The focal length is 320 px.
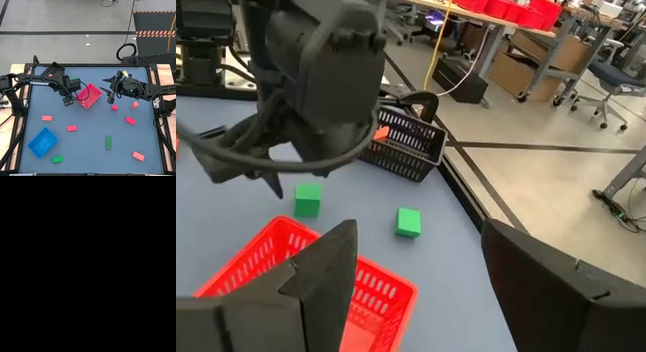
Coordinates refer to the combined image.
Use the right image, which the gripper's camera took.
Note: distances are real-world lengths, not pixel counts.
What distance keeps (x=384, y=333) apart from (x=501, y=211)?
66.53 inches

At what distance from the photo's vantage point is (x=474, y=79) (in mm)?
2947

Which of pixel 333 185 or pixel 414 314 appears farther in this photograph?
pixel 333 185

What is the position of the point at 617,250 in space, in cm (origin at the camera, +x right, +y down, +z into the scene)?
(121.3, 43.7, 197.3)

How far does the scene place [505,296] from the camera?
3.57 inches

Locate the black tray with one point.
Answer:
(407, 145)

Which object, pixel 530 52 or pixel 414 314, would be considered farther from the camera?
pixel 530 52

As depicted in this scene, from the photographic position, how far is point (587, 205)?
2250 mm

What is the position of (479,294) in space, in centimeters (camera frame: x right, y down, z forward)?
(7.9, 13.8, 37.9)

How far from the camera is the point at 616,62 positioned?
353.5cm

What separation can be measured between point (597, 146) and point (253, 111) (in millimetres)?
3302

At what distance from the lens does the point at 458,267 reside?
15.71 inches

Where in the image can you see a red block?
(379, 133)

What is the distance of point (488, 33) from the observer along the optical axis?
295.9 cm

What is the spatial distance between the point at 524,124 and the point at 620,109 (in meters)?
1.905

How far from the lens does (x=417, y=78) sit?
9.904 feet

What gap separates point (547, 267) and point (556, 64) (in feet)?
12.222

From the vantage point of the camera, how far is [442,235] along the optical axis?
43.3cm

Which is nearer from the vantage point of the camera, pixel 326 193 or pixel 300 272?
pixel 300 272
